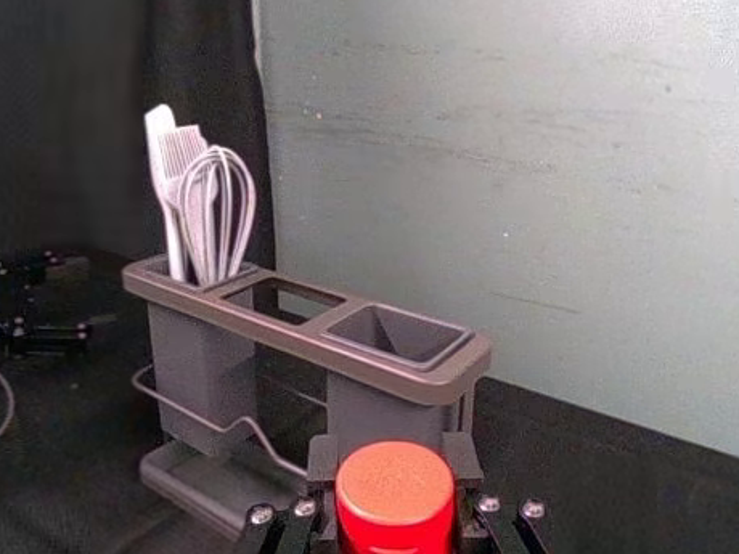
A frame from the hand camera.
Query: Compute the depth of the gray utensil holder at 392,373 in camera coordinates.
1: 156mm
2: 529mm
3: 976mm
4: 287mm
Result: 4
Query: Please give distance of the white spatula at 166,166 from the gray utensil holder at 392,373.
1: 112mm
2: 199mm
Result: 2
